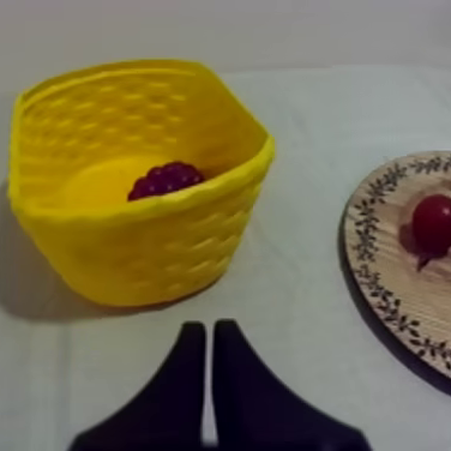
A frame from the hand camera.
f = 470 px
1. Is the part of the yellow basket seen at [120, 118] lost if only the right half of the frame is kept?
Yes
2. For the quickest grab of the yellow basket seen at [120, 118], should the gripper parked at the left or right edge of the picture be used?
Left
